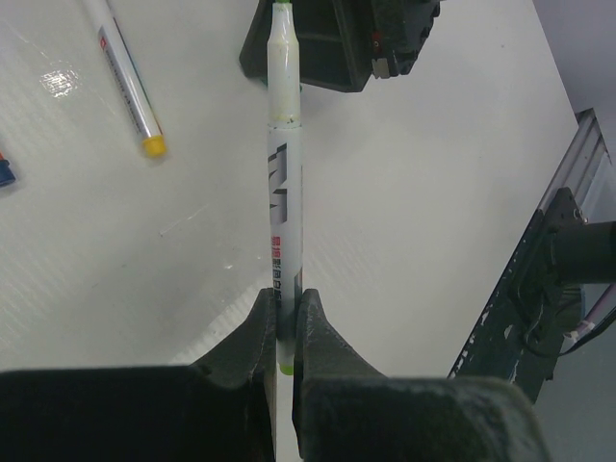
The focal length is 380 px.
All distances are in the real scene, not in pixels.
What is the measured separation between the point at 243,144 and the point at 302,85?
63 millimetres

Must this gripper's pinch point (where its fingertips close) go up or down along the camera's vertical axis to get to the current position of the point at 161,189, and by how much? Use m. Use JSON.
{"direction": "up", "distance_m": 0.046}

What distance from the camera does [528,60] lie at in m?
0.457

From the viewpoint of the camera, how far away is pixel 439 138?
322 mm

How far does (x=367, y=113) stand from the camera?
10.66 inches

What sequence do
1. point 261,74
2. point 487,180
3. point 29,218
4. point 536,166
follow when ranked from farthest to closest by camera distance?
point 536,166 → point 487,180 → point 261,74 → point 29,218

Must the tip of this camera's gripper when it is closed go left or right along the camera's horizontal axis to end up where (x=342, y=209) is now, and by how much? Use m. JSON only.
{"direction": "right", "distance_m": 0.027}

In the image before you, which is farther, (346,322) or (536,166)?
(536,166)

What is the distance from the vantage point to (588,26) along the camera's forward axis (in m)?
0.501

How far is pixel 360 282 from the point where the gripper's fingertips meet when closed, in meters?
0.108

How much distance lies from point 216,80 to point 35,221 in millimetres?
112

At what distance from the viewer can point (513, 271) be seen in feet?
1.212

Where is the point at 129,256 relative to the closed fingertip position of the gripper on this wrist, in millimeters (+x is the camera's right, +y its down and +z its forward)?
(-74, -15, 18)

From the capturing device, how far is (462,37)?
36.5cm

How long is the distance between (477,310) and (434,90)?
19.7 centimetres

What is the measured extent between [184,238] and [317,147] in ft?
0.340

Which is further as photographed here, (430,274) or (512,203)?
(512,203)

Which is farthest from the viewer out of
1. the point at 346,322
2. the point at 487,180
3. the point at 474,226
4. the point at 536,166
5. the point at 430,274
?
the point at 536,166

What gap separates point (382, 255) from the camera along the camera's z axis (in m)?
0.264

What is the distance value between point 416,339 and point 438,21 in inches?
11.20

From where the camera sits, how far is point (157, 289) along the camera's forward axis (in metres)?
0.172

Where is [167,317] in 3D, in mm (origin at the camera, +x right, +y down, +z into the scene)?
(-68, 39, 174)

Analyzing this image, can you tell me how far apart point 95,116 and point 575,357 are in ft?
1.705

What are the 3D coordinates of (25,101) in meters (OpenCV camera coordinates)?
(-0.116, -0.054, 0.150)

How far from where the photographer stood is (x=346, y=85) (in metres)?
0.174

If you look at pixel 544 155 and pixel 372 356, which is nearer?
pixel 372 356

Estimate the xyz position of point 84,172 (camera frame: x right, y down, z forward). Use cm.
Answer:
(-9.8, -2.6, 15.9)
